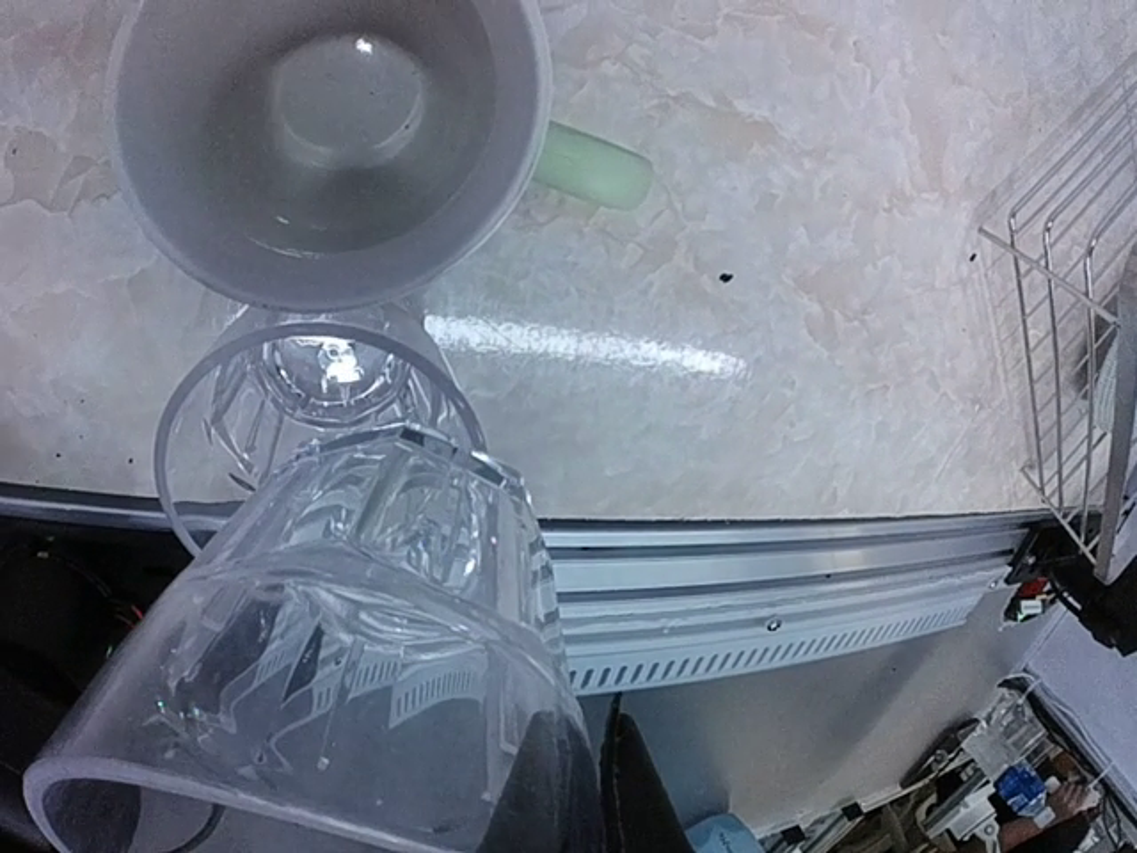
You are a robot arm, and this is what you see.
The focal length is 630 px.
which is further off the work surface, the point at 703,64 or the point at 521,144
point at 521,144
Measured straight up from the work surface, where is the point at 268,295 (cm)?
10.1
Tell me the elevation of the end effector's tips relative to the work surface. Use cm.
16.3
